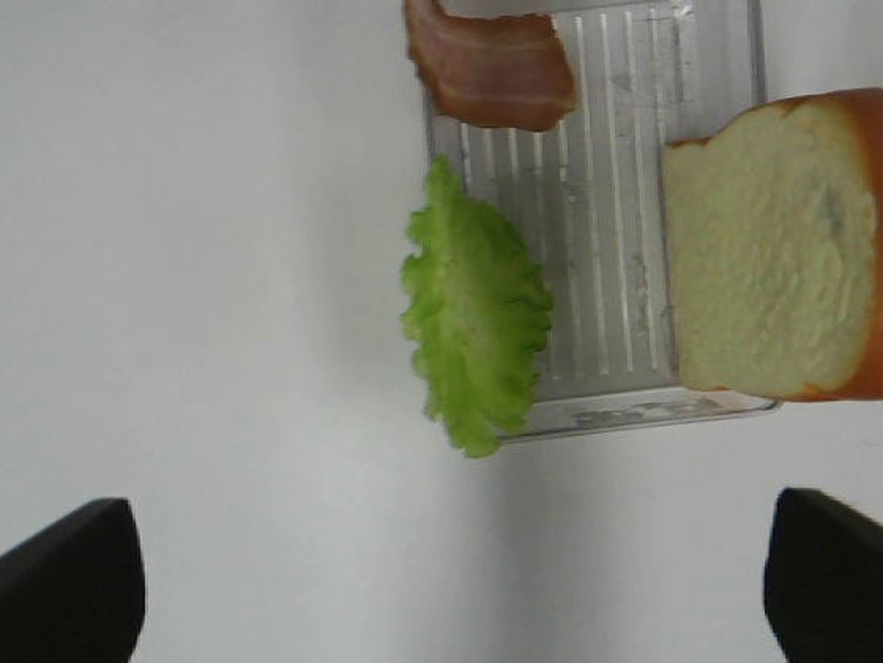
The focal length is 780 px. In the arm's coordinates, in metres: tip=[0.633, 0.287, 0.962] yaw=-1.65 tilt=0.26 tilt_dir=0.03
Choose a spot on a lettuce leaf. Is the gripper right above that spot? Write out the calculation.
Lettuce leaf: at (476, 319)
Going straight down, the gripper lands at: (457, 383)
Offset right in the picture ≈ 0.007 m
Offset up in the picture ≈ 0.021 m
Picture right, in the arm's axes = (cos(yaw), sin(yaw)) = (cos(-1.65), sin(-1.65)) = (-0.079, -0.997)
Picture up, in the arm's axes = (-sin(yaw), cos(yaw)) = (0.997, -0.079)
Move = offset right × picture right + offset up × picture up = 0.007 × (-0.079, -0.997) + 0.021 × (0.997, -0.079) = (0.020, -0.009) m
New position = tip + move = (0.633, 0.287) + (0.020, -0.009) = (0.653, 0.278) m
Distance to move = √(0.020² + (-0.009)²) = 0.022 m
Lined up (within 0.02 m)? 0.022 ≥ 0.02, so no
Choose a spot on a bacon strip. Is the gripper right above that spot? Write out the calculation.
Bacon strip: at (494, 71)
Going straight down, the gripper lands at: (457, 383)
Offset right in the picture ≈ 0.013 m
Offset up in the picture ≈ 0.127 m
Picture right, in the arm's axes = (cos(yaw), sin(yaw)) = (cos(-1.65), sin(-1.65)) = (-0.079, -0.997)
Picture up, in the arm's axes = (-sin(yaw), cos(yaw)) = (0.997, -0.079)
Move = offset right × picture right + offset up × picture up = 0.013 × (-0.079, -0.997) + 0.127 × (0.997, -0.079) = (0.126, -0.023) m
New position = tip + move = (0.633, 0.287) + (0.126, -0.023) = (0.759, 0.264) m
Distance to move = √(0.126² + (-0.023)²) = 0.128 m
Lined up (within 0.02 m)? 0.128 ≥ 0.02, so no
